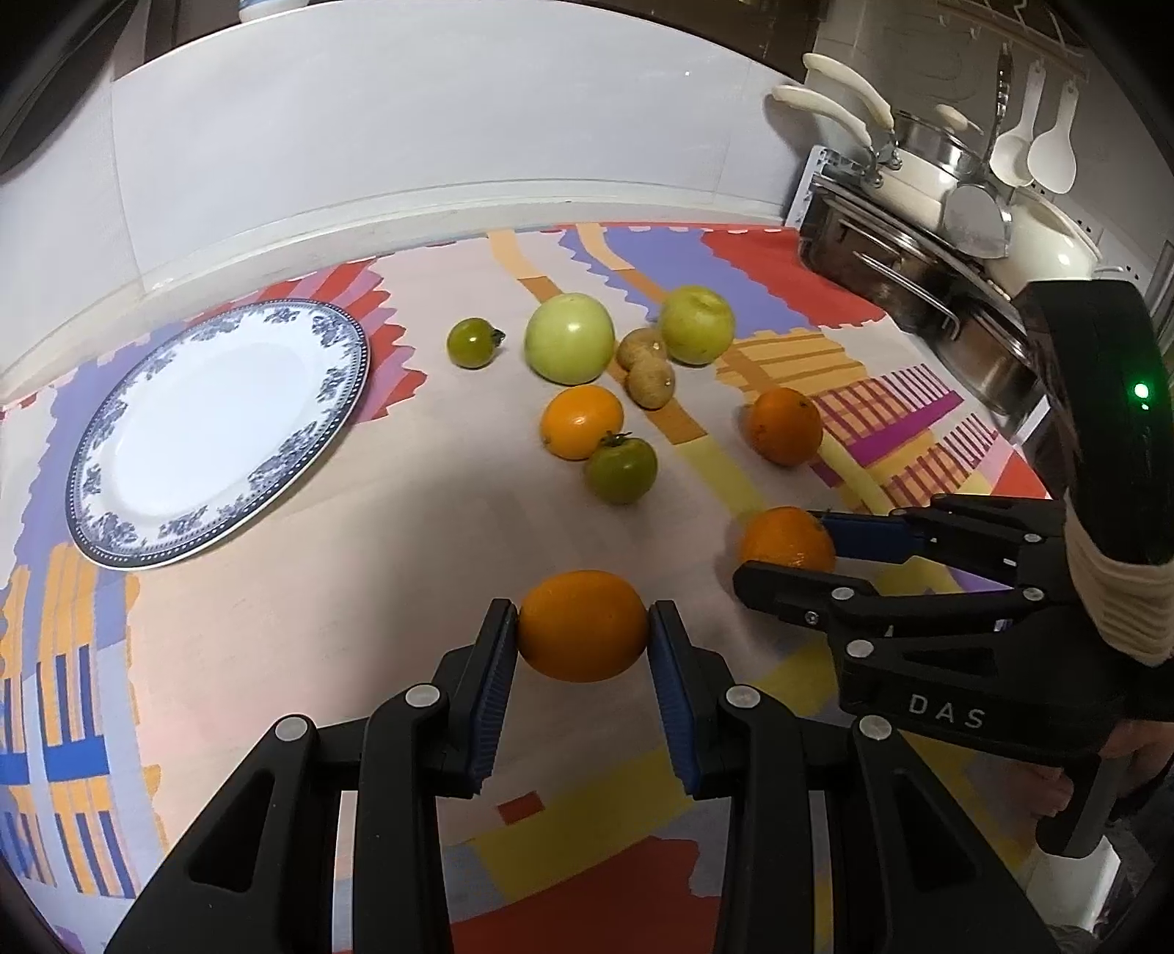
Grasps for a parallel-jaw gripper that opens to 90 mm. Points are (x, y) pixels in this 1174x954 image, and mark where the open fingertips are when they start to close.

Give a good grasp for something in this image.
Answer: [[526, 411], [680, 509]]

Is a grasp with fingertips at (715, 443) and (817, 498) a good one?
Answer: No

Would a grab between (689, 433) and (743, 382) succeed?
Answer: No

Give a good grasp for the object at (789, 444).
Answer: [[729, 417], [823, 470]]

